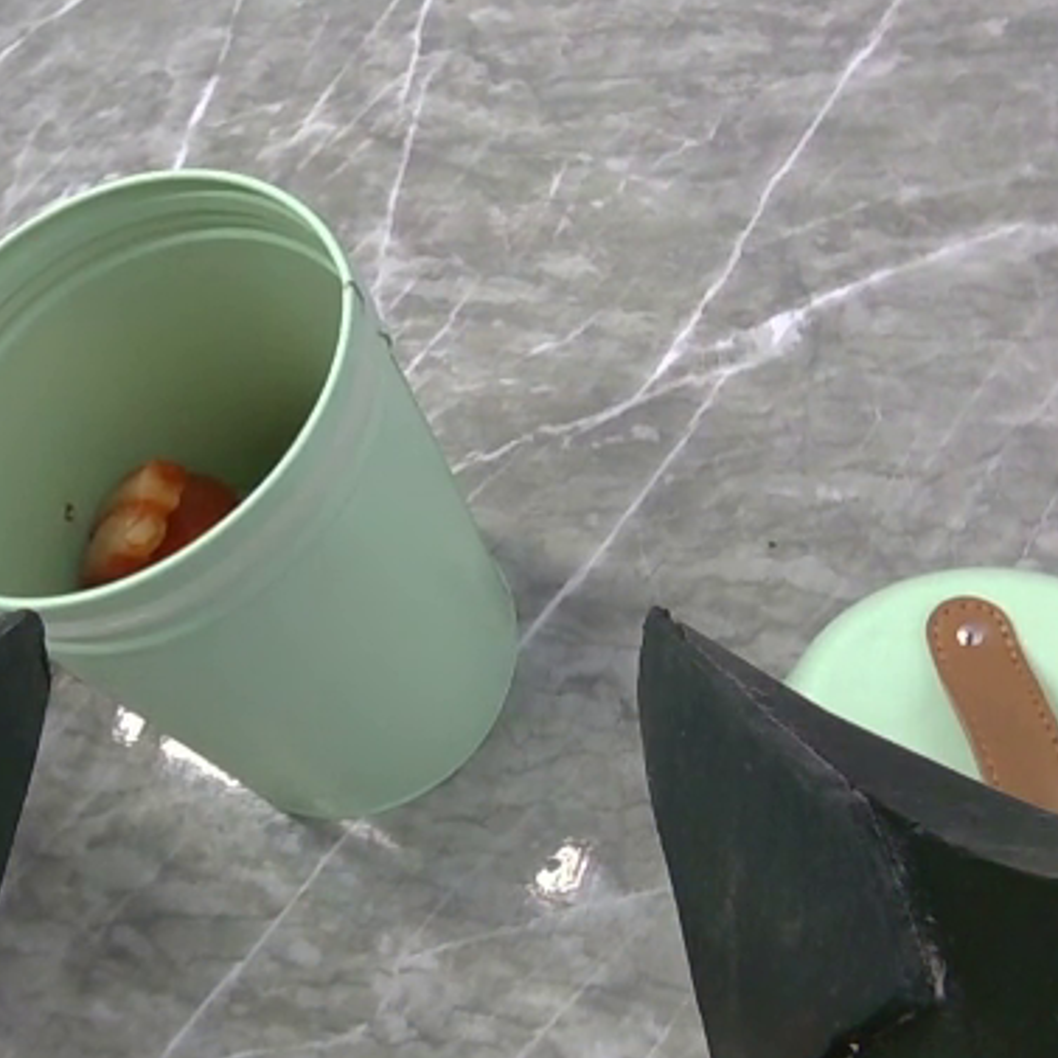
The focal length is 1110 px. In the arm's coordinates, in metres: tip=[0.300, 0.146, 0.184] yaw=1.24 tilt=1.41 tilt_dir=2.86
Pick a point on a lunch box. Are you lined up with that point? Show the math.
Lunch box: at (298, 596)
Spot straight below the gripper: (575, 891)
Offset right in the picture ≈ -0.029 m
Offset up in the picture ≈ 0.035 m
Picture right, in the arm's axes = (cos(yaw), sin(yaw)) = (cos(1.24), sin(1.24)) = (0.325, 0.946)
Picture up, in the arm's axes = (-sin(yaw), cos(yaw)) = (-0.946, 0.325)
Move = offset right · picture right + offset up · picture up = -0.029 · (0.325, 0.946) + 0.035 · (-0.946, 0.325) = (-0.043, -0.016) m
Target = tip + move = (0.300, 0.146) + (-0.043, -0.016) = (0.257, 0.130) m
Distance to move = √((-0.043)² + (-0.016)²) = 0.046 m
Lined up (within 0.02 m)? 0.046 ≥ 0.02, so no
